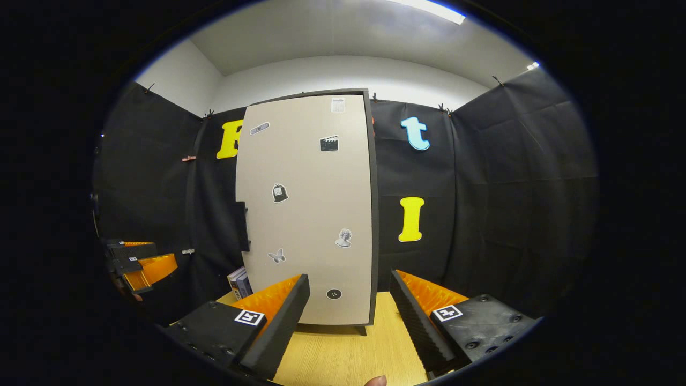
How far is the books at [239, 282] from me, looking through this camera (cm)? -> 43.4
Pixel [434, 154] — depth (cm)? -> 98.5
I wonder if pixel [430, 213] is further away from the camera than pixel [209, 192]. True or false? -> True
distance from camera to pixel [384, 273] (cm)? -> 97.7
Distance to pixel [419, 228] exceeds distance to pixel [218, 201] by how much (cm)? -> 17.5
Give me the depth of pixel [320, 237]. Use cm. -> 36.9
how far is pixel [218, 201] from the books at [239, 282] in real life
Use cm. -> 60.1
